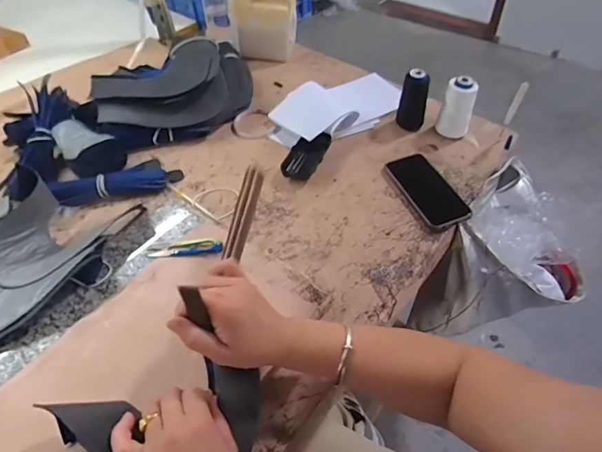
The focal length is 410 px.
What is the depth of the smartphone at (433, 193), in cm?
65.6
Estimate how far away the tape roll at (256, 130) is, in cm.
76.9
